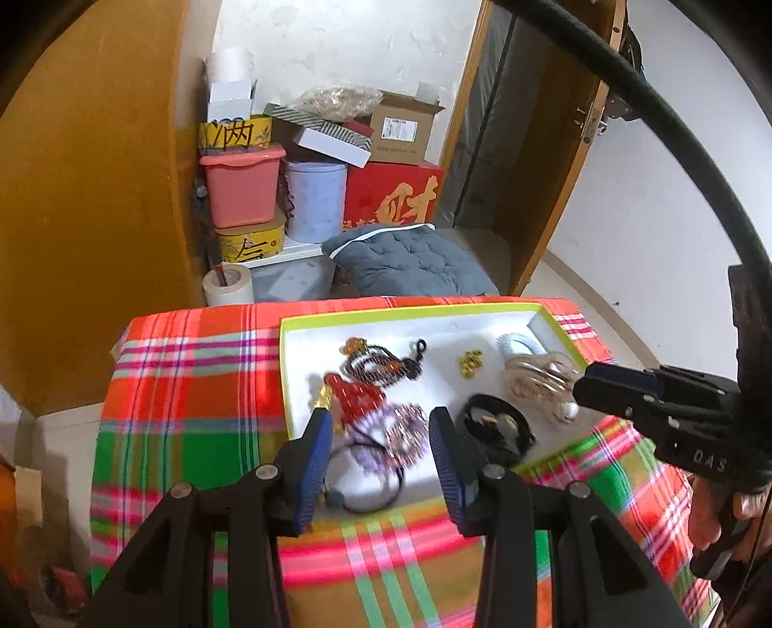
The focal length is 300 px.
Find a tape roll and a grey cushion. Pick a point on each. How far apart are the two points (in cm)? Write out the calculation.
Tape roll: pixel (233, 287), depth ≈ 67.6 cm
Grey cushion: pixel (406, 261), depth ≈ 76.7 cm
Gap in the image plane ≈ 44.5 cm
Depth gap = 76.7 − 67.6 = 9.1 cm
Distance = √(gap in the image plane² + depth gap²) = √(44.5² + 9.1²) = 45.4 cm
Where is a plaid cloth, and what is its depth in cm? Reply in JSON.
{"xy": [193, 411], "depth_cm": 18.3}
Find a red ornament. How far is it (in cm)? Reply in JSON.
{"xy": [355, 394], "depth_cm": 19.9}
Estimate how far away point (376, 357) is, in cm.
24.2
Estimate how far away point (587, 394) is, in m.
0.138
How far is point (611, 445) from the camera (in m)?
0.224
